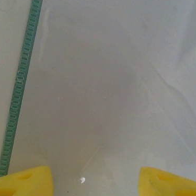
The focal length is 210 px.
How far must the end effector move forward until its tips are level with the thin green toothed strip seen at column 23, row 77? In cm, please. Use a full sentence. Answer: Along the gripper's pointing direction, the thin green toothed strip seen at column 23, row 77 lies ahead of the fingertips by 1.3 centimeters.
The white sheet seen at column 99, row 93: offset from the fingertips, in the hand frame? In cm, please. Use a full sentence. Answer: Reaching the white sheet seen at column 99, row 93 means the fingers travel 0.2 centimeters right, 3.1 centimeters up and 2.4 centimeters forward.
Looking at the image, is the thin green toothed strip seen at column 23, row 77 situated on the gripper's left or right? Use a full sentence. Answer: To grasp the thin green toothed strip seen at column 23, row 77, the jaws have to slide left.
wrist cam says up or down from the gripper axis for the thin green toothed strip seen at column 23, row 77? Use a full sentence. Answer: To point right at the thin green toothed strip seen at column 23, row 77, the image-frame shift for the gripper is up.
